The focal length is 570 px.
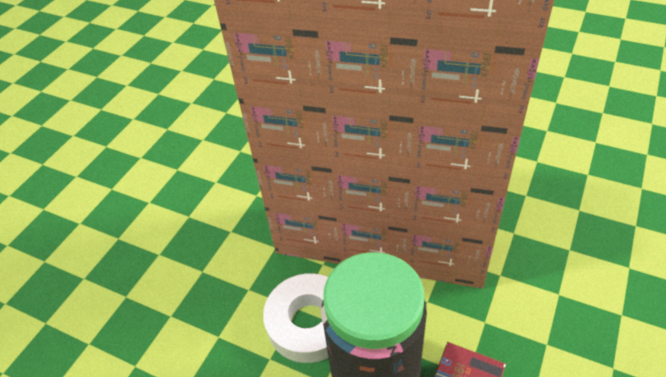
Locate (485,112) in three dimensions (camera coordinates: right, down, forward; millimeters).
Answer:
(93, -47, 347)

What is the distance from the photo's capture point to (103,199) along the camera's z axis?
0.587m

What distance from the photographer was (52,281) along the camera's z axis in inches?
20.60

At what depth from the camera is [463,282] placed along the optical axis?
48.8 cm

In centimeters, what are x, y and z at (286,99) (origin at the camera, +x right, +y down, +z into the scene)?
(-3.1, -5.9, 38.0)

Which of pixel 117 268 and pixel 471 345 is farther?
pixel 117 268

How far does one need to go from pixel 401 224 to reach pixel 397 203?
26 millimetres

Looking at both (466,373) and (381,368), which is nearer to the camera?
(381,368)

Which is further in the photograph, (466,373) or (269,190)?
(269,190)

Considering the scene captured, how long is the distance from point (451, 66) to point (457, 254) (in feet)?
0.600

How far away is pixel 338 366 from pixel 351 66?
190 mm

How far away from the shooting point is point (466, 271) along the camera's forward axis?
1.558 feet

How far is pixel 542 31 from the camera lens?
0.982 feet

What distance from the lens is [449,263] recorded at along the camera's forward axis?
47.2cm

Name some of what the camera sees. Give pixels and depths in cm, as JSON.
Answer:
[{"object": "jar", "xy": [374, 323], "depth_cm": 32.7}]

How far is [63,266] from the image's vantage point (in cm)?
53.4

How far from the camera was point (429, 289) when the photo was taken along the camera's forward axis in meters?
0.491

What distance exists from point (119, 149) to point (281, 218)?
0.847ft
